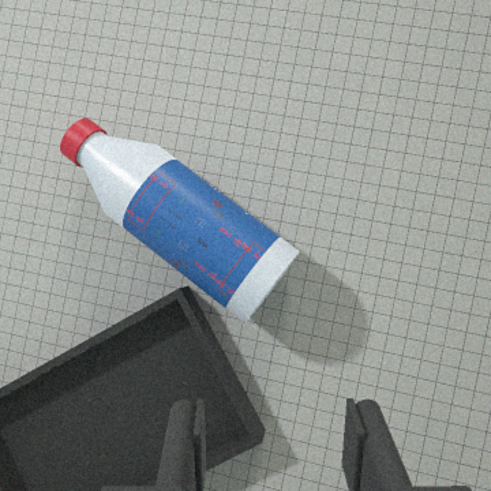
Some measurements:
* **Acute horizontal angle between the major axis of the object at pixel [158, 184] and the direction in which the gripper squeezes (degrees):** 37
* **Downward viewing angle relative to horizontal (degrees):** 82
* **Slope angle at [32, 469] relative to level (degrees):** 0
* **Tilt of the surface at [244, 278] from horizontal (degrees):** 6
